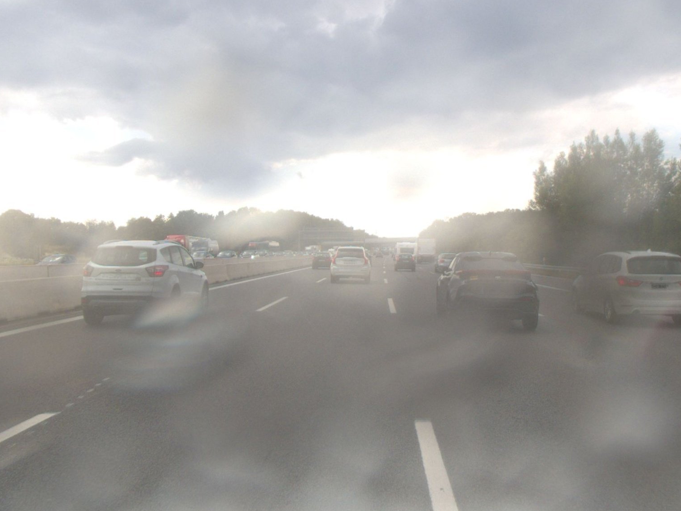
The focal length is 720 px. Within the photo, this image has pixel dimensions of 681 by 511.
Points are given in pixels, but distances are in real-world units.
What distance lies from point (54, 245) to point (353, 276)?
71.8 ft

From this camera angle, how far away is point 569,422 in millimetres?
6604

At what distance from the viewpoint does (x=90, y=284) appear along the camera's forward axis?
42.1 ft

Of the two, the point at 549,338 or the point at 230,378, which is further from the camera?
the point at 549,338

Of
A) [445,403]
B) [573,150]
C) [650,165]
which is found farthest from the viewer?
[573,150]

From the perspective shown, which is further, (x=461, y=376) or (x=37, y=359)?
(x=37, y=359)

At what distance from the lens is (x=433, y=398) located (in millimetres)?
7822

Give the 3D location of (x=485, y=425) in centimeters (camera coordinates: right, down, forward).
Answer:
(132, 147, 656)

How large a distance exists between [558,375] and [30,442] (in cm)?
616

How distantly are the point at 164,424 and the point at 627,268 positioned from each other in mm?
11421

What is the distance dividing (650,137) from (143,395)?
49.0 metres

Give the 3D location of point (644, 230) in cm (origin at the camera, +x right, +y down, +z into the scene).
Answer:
(2152, -170, 5036)

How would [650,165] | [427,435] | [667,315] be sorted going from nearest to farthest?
[427,435] < [667,315] < [650,165]

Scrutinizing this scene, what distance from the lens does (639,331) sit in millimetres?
14631

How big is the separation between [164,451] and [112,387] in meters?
2.76

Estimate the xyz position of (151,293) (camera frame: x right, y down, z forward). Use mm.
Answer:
(-3454, 657, 13415)

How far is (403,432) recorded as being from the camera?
628 cm

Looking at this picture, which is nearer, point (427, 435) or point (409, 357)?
point (427, 435)

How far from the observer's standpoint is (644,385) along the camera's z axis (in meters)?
8.40

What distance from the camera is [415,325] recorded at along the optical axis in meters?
15.8

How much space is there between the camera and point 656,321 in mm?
14718

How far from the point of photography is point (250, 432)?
20.6 feet

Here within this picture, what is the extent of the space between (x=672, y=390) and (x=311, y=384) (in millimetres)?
4156
